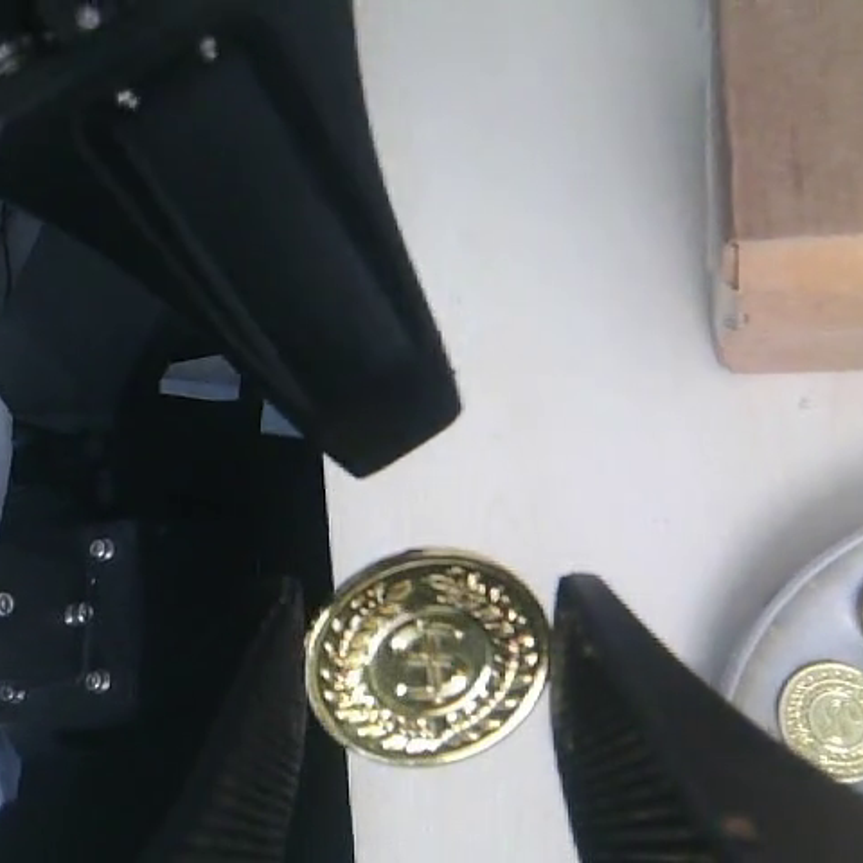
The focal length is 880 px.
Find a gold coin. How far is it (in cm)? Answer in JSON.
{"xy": [428, 651], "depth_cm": 12.4}
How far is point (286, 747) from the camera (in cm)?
11.2
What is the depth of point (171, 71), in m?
0.109
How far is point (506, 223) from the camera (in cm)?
37.0
